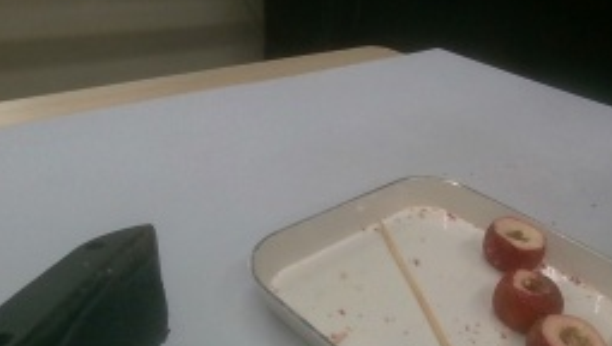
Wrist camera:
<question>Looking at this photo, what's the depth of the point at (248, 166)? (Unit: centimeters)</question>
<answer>34.5 cm.</answer>
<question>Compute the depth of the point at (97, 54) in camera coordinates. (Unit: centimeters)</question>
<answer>151.5 cm.</answer>
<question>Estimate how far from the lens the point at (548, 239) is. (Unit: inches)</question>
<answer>10.6 in.</answer>
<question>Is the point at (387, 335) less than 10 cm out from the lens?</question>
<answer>No.</answer>
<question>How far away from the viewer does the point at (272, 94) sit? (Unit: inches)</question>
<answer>18.4 in.</answer>
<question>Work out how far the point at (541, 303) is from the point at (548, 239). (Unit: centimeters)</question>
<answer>6.6 cm.</answer>
